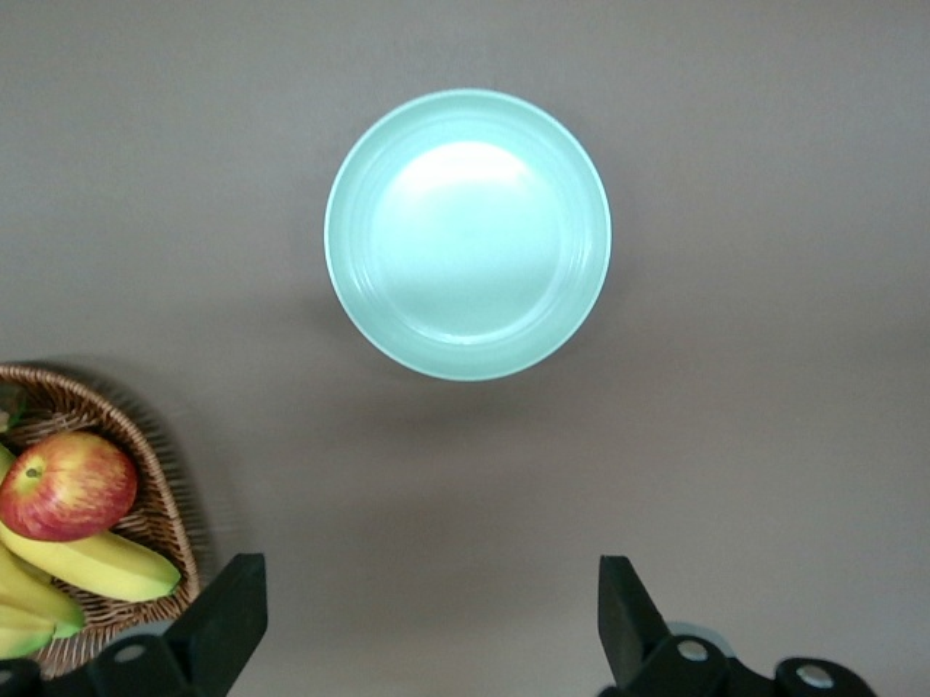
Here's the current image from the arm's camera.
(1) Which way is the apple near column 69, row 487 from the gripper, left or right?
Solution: left
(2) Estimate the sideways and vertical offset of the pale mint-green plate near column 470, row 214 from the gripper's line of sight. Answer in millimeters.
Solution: 10 mm to the right, 141 mm up
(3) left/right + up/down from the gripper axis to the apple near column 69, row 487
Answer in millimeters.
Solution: 252 mm to the left, 42 mm down
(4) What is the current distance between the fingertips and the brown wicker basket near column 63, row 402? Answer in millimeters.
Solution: 378 mm
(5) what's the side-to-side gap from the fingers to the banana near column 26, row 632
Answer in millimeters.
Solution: 291 mm to the left
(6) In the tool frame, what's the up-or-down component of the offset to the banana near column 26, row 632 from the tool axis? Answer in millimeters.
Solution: 145 mm down
